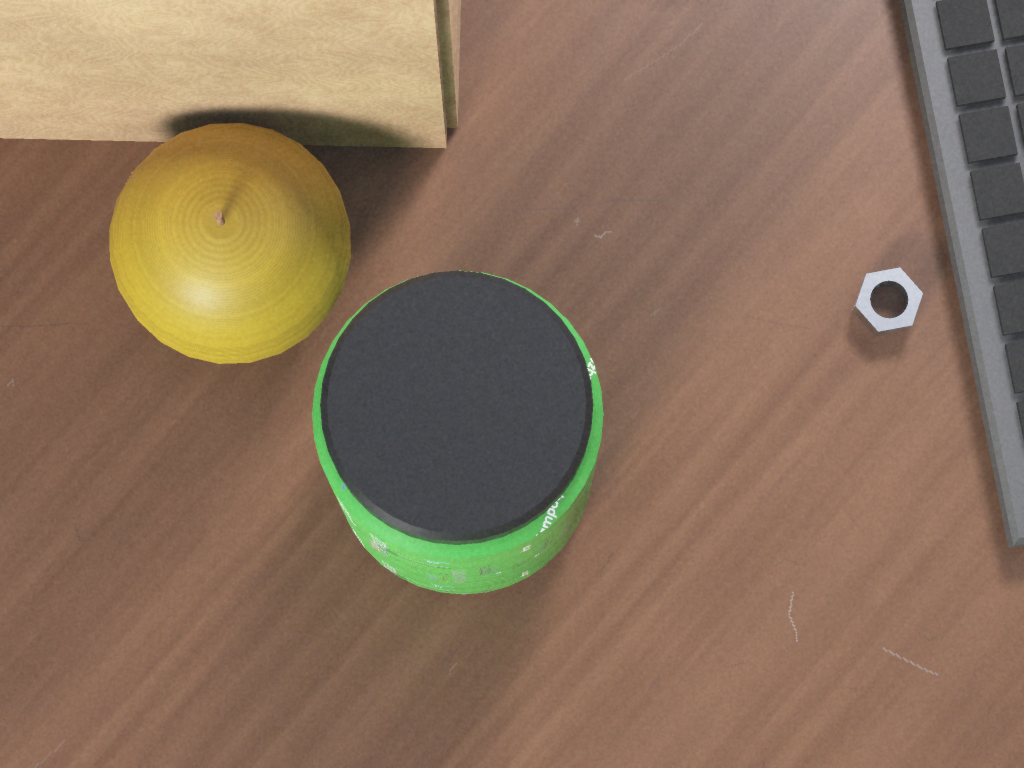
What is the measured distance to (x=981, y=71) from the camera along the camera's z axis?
1.048 metres

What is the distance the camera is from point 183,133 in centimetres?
101.2

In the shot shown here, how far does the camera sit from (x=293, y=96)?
99.4cm

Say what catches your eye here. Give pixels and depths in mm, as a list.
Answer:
- nut [900,285]: 1046 mm

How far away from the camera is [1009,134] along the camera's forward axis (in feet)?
3.430

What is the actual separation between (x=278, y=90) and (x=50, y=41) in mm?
82

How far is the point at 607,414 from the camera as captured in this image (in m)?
1.049

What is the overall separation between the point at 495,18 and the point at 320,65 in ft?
0.419

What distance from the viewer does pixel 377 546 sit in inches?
37.90

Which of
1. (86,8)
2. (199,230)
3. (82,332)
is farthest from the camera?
(82,332)

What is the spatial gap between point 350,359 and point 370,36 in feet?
0.307

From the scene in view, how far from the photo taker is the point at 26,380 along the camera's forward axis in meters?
1.051

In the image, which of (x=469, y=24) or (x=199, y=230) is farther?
(x=469, y=24)

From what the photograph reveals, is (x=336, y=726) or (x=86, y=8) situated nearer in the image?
(x=86, y=8)

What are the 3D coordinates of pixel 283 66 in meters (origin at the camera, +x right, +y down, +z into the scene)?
(-0.067, -0.093, 0.957)

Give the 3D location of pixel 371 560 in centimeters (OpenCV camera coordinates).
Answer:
(-4.5, 5.7, 104.3)

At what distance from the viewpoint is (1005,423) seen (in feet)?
3.396

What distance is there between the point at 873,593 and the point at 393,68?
0.773ft
